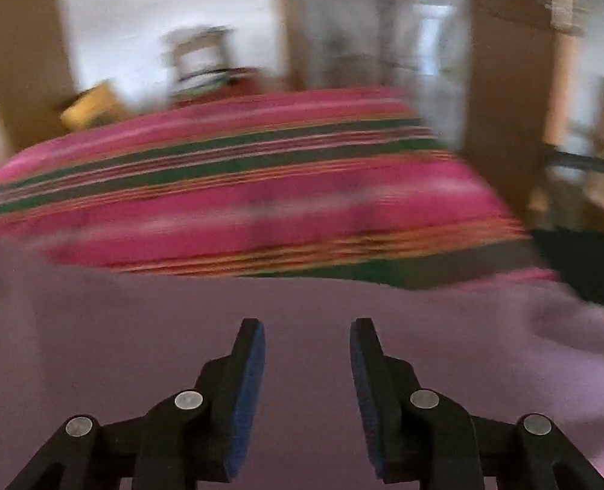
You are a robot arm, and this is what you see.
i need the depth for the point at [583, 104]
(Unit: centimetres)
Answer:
About 88.1 cm
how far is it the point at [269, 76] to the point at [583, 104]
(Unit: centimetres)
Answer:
About 117.6 cm
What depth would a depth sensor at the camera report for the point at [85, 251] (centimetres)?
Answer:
About 30.9 cm
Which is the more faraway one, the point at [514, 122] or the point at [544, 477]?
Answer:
The point at [514, 122]
